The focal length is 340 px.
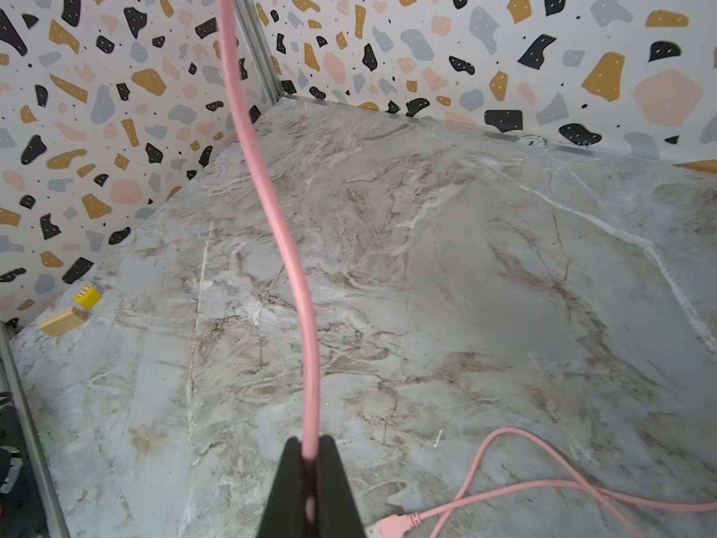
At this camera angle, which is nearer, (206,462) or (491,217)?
(206,462)

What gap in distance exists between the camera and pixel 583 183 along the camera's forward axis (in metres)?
0.462

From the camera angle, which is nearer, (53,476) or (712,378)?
(712,378)

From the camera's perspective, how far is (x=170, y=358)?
0.421 meters

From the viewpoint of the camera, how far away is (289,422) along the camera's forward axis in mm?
351

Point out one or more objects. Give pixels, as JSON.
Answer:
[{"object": "pink strand", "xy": [305, 328]}]

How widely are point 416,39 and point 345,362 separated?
0.478m

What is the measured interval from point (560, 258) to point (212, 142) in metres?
0.699

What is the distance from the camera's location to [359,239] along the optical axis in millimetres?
476

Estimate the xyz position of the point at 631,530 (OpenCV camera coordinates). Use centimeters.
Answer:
(18.9, 17.3, 27.5)

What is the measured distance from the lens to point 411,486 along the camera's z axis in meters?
0.307

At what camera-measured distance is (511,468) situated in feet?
1.001

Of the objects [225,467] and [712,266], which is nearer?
[225,467]

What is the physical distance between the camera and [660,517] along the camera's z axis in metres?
0.278

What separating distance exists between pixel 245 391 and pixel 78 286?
16.24 inches

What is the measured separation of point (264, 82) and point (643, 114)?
689mm

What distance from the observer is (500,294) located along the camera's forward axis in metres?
0.395

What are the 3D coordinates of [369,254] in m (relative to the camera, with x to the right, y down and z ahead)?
(0.011, -0.019, 0.459)
